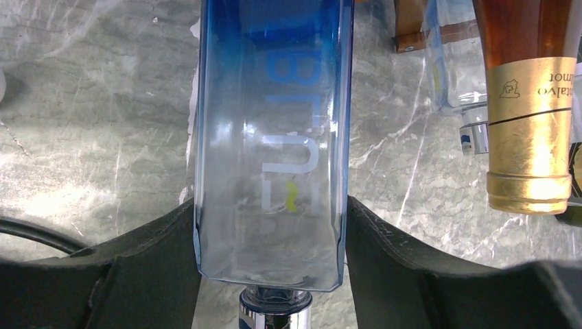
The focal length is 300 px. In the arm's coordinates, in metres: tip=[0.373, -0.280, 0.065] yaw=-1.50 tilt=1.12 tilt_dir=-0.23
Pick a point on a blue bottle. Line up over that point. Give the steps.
Blue bottle: pixel (273, 125)
Going straight down, the gripper lands at: (278, 201)
Offset right in the image ~ -0.020 m
Offset up in the image ~ 0.029 m
Image right, in the arm's axes = (cos(yaw), sin(yaw)) = (cos(-1.50), sin(-1.50)) = (0.071, -0.997)
Image up, in the arm's axes = (-sin(yaw), cos(yaw)) = (0.997, 0.071)
Move = offset right * image right + offset up * image up = -0.020 * (0.071, -0.997) + 0.029 * (0.997, 0.071) = (0.027, 0.022) m
New position = tip + move = (0.373, -0.280) + (0.027, 0.022) = (0.400, -0.258) m
Length of the move = sqrt(0.027**2 + 0.022**2) = 0.035 m
Lined up to begin with (within 0.02 m)? 0.035 >= 0.02, so no
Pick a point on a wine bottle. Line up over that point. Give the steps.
Wine bottle: pixel (530, 29)
Going straight down, the gripper lands at: (278, 201)
Offset right in the image ~ 0.063 m
Offset up in the image ~ 0.068 m
Image right, in the arm's axes = (cos(yaw), sin(yaw)) = (cos(-1.50), sin(-1.50)) = (0.071, -0.997)
Image up, in the arm's axes = (-sin(yaw), cos(yaw)) = (0.997, 0.071)
Move = offset right * image right + offset up * image up = 0.063 * (0.071, -0.997) + 0.068 * (0.997, 0.071) = (0.072, -0.058) m
New position = tip + move = (0.373, -0.280) + (0.072, -0.058) = (0.445, -0.338) m
Length of the move = sqrt(0.072**2 + (-0.058)**2) = 0.092 m
Lined up to begin with (within 0.02 m)? 0.092 >= 0.02, so no
